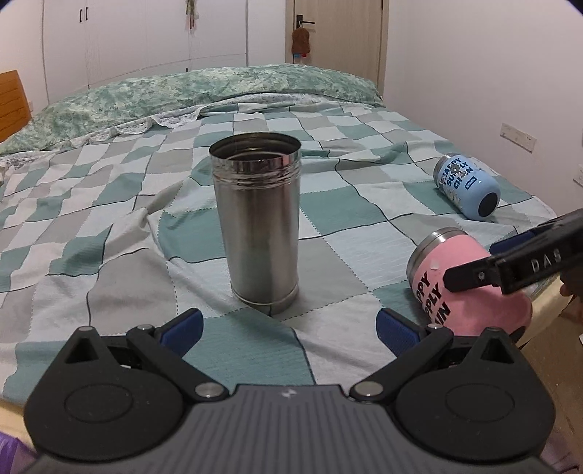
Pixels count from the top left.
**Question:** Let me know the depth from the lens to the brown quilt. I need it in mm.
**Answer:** Brown quilt not visible.

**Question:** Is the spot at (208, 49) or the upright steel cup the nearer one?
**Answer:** The upright steel cup.

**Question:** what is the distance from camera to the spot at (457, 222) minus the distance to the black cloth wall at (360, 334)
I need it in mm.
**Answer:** No black cloth wall in view.

